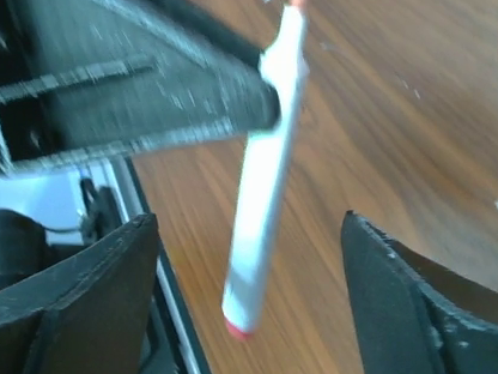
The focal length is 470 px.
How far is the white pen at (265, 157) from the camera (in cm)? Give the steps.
True size ≈ 1.2 cm
Opposite edges: (245, 154), (289, 162)
Apparent size = sqrt((289 - 245)^2 + (162 - 154)^2) = 45 px
Depth = focal length * true size / apparent size = 470 * 1.2 / 45 = 12.5 cm
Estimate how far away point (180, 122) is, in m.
0.12
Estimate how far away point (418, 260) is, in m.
0.10
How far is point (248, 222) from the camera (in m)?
0.14
